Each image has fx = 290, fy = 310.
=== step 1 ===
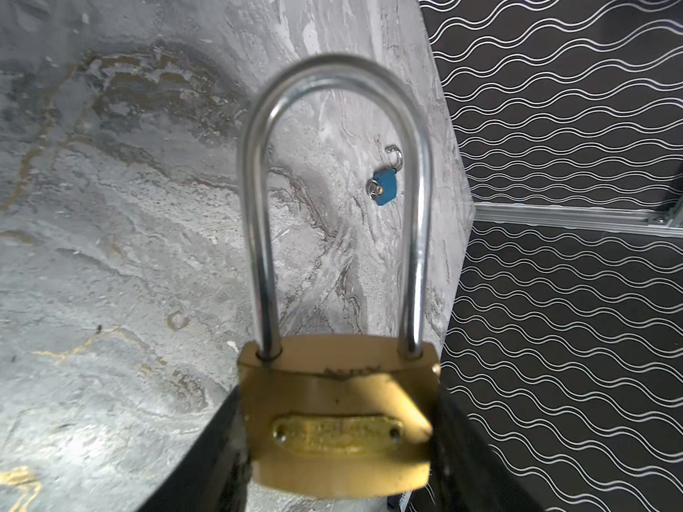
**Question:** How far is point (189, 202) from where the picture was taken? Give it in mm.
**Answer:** Approximately 182 millimetres.

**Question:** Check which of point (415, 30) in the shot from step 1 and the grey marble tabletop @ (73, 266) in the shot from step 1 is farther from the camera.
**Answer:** Point (415, 30) in the shot from step 1 is deeper.

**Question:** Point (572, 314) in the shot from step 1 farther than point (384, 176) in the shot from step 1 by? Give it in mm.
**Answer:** 285 millimetres, approximately.

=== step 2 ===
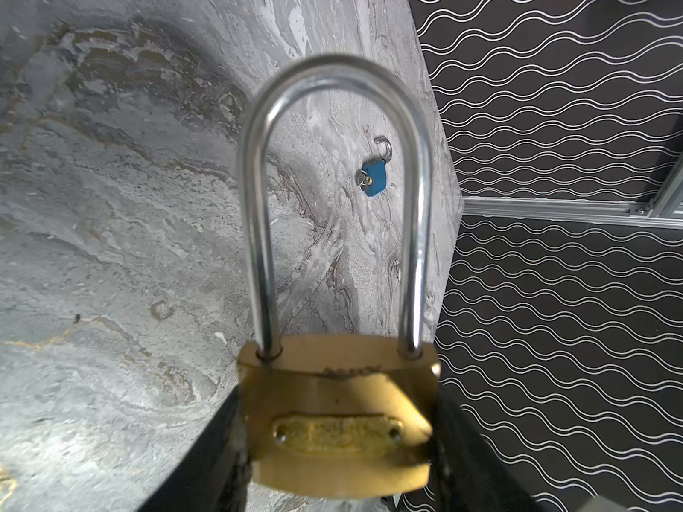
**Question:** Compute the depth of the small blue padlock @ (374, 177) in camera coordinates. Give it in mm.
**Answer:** Roughly 353 millimetres.

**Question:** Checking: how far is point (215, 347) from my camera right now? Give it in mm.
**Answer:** About 220 millimetres.

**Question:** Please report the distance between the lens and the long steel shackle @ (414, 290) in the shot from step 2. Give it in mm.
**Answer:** The camera is 75 millimetres from the long steel shackle @ (414, 290) in the shot from step 2.

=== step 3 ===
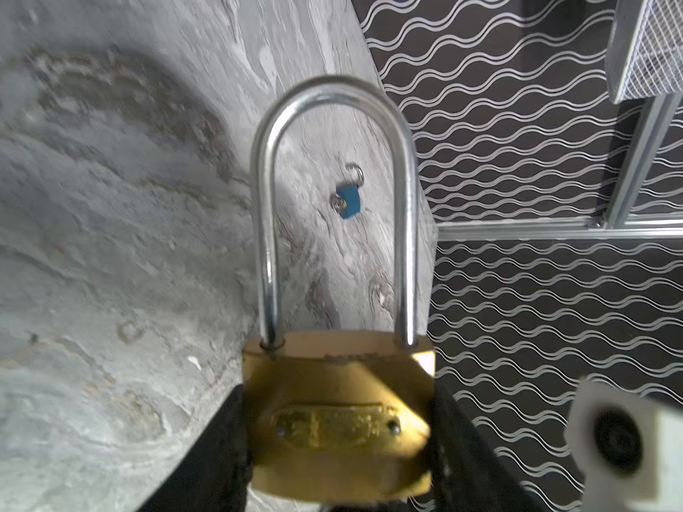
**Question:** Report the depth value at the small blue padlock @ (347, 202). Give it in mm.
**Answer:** Roughly 366 millimetres.

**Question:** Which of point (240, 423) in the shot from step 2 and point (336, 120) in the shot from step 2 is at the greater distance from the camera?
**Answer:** Looks like point (336, 120) in the shot from step 2.

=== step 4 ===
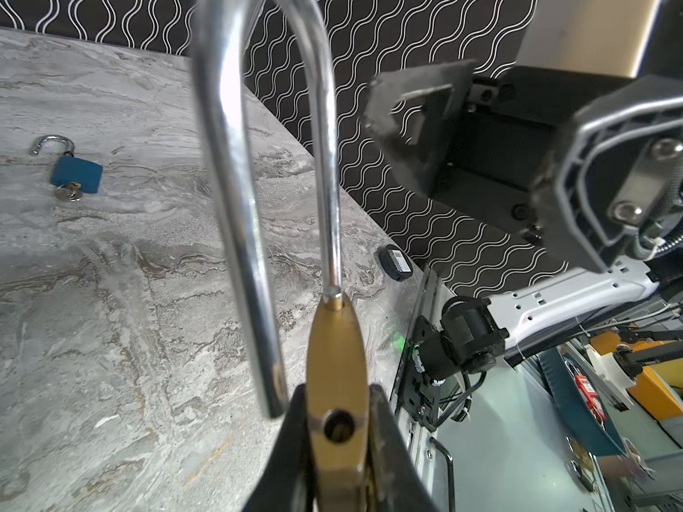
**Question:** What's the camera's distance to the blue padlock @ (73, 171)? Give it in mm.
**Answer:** Around 311 millimetres.

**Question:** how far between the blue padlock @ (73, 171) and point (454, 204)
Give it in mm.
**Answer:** Around 393 millimetres.

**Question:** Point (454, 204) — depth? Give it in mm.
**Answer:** It's 158 millimetres away.

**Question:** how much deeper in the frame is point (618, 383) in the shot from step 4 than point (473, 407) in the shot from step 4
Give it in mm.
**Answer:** 496 millimetres.

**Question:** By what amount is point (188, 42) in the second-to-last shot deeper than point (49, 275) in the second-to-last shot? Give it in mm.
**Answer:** Point (188, 42) in the second-to-last shot sits 52 millimetres further back.

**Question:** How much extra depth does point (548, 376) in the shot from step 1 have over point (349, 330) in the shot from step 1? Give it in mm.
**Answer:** Roughly 260 millimetres.

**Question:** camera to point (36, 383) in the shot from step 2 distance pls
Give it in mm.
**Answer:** About 143 millimetres from the camera.

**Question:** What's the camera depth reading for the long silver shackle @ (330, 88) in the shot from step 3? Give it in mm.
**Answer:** Estimated at 64 millimetres.

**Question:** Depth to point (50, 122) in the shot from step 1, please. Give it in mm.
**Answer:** Roughly 129 millimetres.

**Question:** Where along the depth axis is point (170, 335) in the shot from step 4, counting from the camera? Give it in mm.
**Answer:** About 295 millimetres.

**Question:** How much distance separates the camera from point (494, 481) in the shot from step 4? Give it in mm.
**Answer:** The camera is 461 millimetres from point (494, 481) in the shot from step 4.

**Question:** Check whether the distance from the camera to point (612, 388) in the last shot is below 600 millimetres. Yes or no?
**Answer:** No

